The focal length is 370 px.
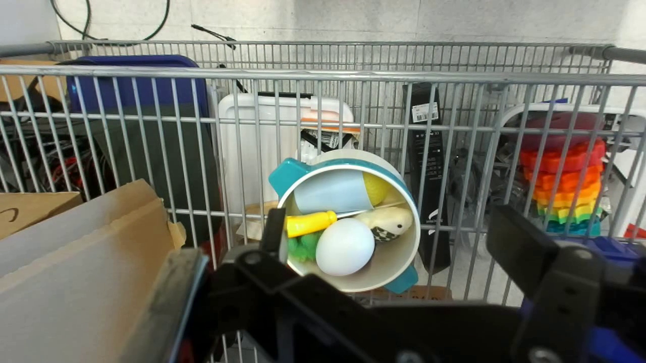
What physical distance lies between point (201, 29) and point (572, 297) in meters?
1.112

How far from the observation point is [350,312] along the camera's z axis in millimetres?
85

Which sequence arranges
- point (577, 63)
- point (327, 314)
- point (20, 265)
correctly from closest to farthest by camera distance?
point (327, 314) < point (20, 265) < point (577, 63)

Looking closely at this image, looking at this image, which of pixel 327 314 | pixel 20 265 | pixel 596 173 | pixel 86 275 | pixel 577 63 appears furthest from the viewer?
pixel 577 63

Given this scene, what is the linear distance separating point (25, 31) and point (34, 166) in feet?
2.141

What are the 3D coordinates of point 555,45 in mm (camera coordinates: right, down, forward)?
(533, -311, 844)

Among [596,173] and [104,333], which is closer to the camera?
[104,333]

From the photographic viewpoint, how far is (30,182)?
56.8 centimetres

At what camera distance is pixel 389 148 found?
1013mm

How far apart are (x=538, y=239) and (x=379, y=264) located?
0.226 metres

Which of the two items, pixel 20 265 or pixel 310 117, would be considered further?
pixel 310 117

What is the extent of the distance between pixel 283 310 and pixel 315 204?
23.6 cm

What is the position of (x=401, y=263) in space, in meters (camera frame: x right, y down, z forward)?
(0.070, 0.072, 0.324)

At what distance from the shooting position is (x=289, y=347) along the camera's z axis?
0.098 metres

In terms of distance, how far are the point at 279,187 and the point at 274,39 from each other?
80.2 centimetres

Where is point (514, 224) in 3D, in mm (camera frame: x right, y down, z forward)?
(73, 16, 140)

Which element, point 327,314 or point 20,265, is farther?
point 20,265

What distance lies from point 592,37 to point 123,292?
1.110 meters

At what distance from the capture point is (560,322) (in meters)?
0.080

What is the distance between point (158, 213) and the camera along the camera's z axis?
399 mm

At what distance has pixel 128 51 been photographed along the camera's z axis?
107.1 centimetres

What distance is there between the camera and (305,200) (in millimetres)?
329

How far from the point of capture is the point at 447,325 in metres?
0.089
